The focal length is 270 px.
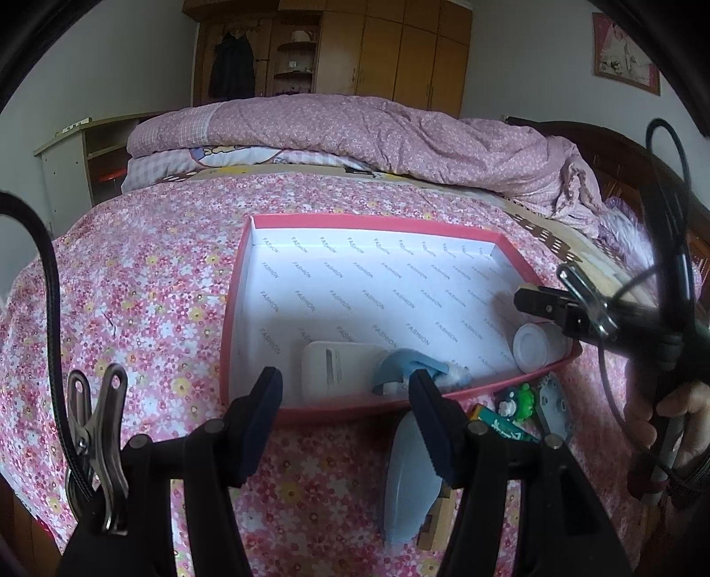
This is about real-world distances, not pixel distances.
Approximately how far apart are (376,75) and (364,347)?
3004 mm

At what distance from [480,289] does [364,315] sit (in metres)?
0.132

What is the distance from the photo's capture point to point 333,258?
0.244 meters

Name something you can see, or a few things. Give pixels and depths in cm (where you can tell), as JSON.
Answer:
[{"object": "green toy", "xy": [517, 399], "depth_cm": 15.5}, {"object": "grey plate", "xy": [554, 410], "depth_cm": 14.8}, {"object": "flowered bedspread", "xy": [132, 310], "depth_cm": 17.1}, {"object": "white case", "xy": [330, 370], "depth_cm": 14.5}, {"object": "green packet", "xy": [501, 428]}]

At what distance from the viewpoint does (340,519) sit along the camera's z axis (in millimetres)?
109

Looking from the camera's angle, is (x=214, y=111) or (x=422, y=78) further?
(x=422, y=78)

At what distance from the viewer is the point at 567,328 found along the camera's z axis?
126 mm

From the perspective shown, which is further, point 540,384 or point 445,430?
point 540,384

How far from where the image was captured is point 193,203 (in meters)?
0.337

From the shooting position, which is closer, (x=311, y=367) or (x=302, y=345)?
(x=311, y=367)

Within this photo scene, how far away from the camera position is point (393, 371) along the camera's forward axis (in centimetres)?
13.3

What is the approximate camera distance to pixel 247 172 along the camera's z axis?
1.902ft

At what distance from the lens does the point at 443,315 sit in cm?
21.5

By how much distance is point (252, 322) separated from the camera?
0.605 ft

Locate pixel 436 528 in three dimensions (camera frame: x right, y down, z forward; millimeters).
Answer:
(49, 118, 100)

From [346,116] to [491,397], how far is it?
0.758m

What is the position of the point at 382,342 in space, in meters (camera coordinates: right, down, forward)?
(0.027, 0.028, 0.189)

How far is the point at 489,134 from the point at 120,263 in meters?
0.897
